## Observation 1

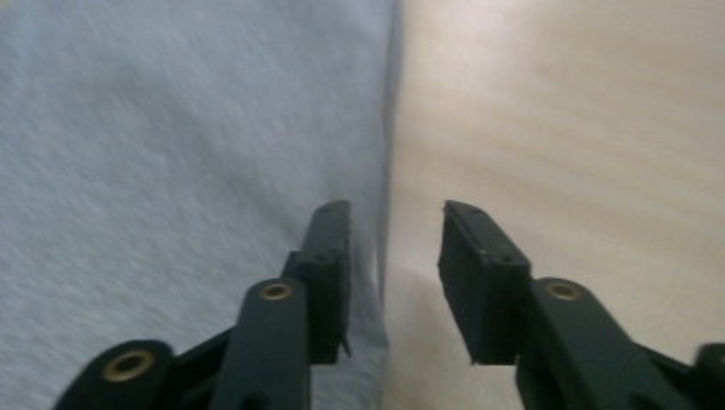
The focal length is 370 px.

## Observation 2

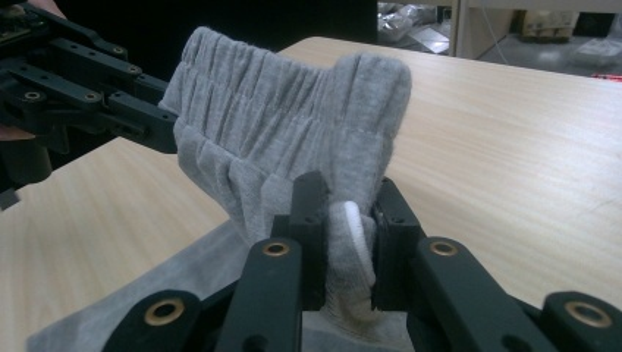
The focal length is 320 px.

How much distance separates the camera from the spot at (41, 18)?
18.3 cm
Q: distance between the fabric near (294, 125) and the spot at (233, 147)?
3.5 cm
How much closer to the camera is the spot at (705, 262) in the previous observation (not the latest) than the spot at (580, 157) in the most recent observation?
12.7 cm
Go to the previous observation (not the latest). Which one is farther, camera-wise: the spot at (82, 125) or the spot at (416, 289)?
The spot at (82, 125)
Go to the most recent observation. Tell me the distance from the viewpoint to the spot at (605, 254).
20.6 cm
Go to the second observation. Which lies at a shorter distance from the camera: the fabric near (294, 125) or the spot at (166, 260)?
The fabric near (294, 125)
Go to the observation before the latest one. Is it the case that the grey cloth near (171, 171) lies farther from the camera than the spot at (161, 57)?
No
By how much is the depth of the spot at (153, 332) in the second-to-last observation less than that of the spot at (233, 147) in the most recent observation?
3.7 cm
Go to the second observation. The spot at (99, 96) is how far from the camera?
15.9 cm
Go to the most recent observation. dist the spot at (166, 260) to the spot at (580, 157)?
36.3 cm
